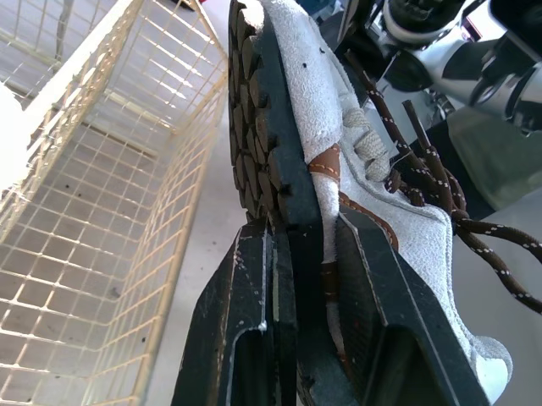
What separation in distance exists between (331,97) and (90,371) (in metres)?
0.198

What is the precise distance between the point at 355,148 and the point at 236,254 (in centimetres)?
7.2

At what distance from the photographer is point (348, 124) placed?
12.4 centimetres

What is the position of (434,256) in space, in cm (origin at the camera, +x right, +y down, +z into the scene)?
(4.8, 1.6, 10.0)

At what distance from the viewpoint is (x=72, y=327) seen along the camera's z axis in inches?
7.55

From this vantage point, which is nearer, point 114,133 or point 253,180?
point 253,180

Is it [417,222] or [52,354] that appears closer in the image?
[417,222]

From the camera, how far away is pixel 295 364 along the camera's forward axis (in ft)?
0.213

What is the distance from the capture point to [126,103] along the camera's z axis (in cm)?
28.6

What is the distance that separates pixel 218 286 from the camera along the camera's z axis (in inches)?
2.64

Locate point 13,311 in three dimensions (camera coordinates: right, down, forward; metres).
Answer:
(-0.140, 0.059, 0.178)

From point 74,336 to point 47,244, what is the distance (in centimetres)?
5.8

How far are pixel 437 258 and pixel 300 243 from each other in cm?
4.6

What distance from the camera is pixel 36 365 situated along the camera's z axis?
17.4 cm

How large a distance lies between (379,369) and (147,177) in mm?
245

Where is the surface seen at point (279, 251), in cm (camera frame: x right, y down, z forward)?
(0.1, 1.1, 7.6)

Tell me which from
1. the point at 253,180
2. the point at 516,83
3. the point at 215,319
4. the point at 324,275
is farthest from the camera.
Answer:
the point at 516,83

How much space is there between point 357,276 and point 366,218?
18mm

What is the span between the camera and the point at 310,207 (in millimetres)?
87

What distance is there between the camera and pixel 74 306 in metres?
0.197

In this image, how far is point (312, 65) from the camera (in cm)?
10.3

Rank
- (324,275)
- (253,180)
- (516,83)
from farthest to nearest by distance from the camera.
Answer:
(516,83)
(253,180)
(324,275)
